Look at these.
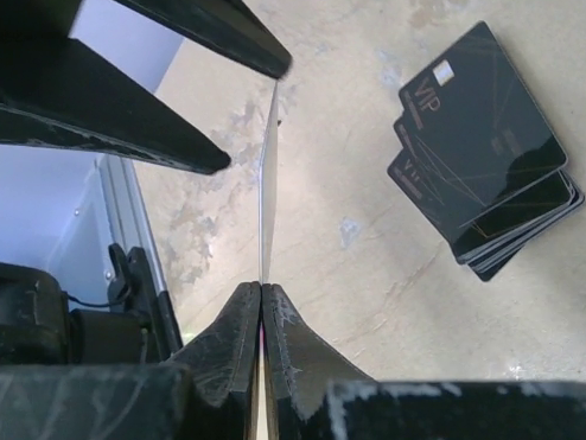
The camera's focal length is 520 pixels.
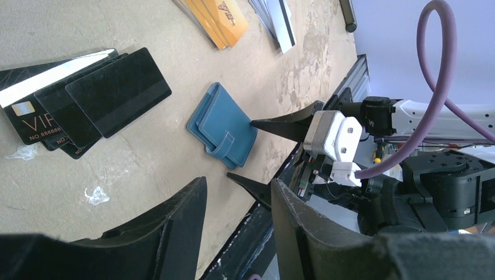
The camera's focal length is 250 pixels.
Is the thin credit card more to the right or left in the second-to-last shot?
right
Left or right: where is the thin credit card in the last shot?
left
